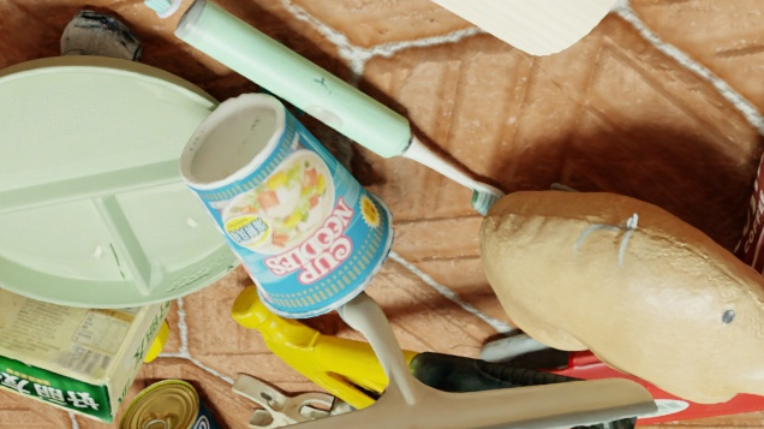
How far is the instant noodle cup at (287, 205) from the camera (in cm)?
64.7
